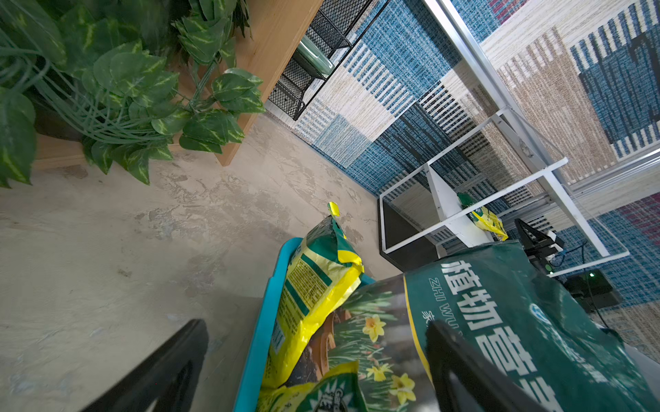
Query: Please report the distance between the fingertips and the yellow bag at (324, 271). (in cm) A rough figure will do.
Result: 12
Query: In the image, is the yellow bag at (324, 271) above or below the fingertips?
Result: above
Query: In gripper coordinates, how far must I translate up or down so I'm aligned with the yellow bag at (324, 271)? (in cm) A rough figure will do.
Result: 7 down
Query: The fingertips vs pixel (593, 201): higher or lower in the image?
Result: lower
